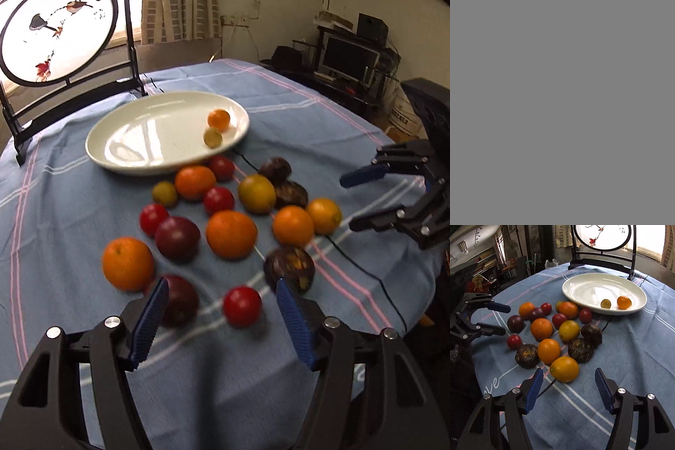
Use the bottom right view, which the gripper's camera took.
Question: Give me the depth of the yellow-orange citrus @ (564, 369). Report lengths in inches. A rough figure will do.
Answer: Roughly 5 in

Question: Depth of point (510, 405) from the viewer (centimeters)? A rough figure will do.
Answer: Roughly 5 cm

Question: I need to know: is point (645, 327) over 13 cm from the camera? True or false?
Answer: True

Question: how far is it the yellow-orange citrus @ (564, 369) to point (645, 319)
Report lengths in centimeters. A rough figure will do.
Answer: Roughly 24 cm

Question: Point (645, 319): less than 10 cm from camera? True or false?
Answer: False

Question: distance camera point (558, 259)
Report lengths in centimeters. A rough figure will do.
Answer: Roughly 139 cm

